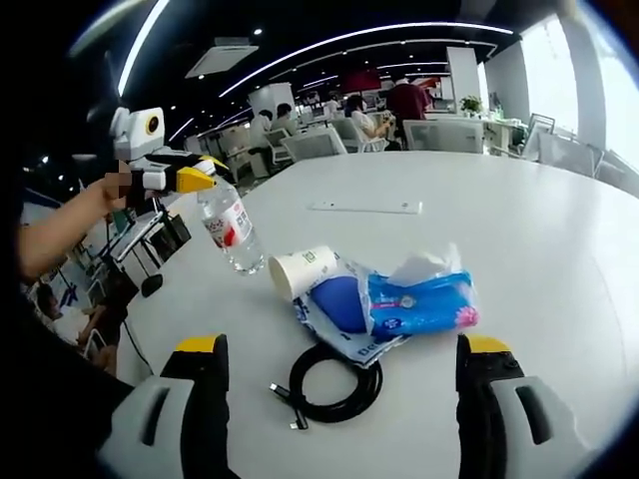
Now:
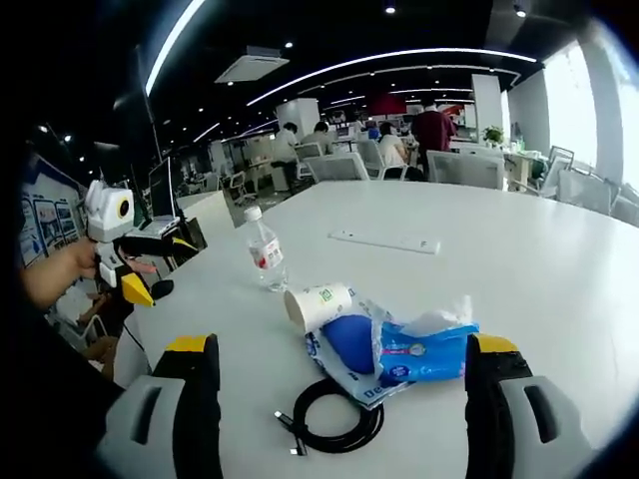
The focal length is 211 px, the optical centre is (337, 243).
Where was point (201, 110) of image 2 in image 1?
[173, 107]
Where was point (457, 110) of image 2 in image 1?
[434, 83]
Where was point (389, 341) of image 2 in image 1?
[378, 295]
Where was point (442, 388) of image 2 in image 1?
[440, 341]
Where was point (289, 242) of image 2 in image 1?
[270, 219]
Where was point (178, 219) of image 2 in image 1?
[160, 213]
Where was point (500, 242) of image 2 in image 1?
[483, 200]
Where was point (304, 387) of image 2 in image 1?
[297, 356]
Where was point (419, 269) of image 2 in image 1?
[403, 229]
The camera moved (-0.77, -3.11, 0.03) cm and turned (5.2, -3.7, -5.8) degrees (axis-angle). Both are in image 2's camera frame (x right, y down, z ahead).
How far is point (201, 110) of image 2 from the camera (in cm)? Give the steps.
In image 1: (173, 107)
Lens distortion: too large to triangulate
Estimated depth: about 363.8 cm
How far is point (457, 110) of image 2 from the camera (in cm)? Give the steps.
In image 1: (434, 83)
Lens distortion: too large to triangulate
Estimated depth: about 384.3 cm
